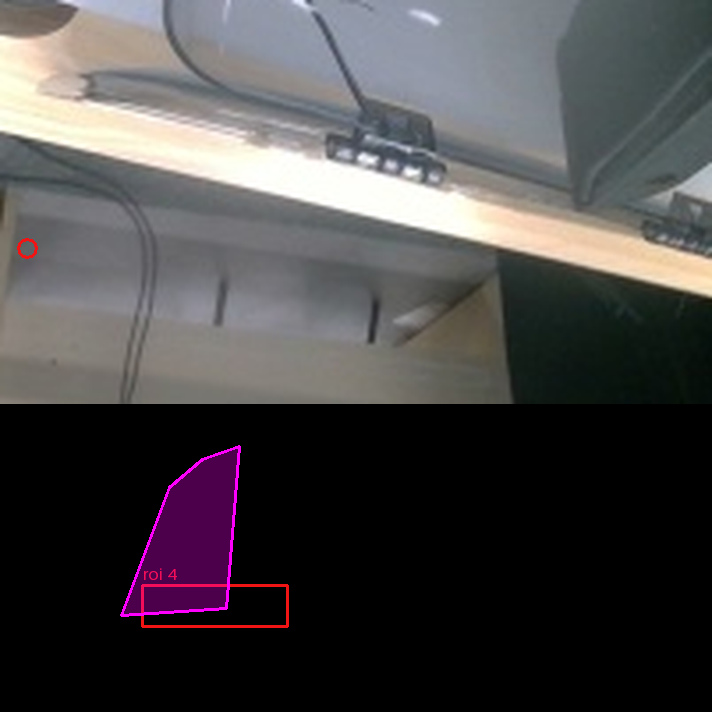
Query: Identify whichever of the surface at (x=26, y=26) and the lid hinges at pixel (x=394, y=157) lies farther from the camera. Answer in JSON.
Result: {"estimate": "surface at (x=26, y=26)"}
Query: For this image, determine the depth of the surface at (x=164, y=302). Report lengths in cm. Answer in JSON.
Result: {"estimate_cm": 187.9}
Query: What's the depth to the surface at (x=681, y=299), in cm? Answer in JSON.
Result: {"estimate_cm": 154.1}
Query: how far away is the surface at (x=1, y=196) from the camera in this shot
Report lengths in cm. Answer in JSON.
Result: {"estimate_cm": 141.2}
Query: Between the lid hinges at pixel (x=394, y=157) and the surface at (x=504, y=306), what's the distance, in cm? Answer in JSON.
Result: {"estimate_cm": 126.5}
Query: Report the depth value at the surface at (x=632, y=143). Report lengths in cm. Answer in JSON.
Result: {"estimate_cm": 8.2}
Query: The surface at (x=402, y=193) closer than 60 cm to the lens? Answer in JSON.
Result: {"estimate": true}
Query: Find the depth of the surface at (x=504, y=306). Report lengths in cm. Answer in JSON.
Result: {"estimate_cm": 140.9}
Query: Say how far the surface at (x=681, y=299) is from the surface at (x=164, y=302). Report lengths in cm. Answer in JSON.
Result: {"estimate_cm": 115.4}
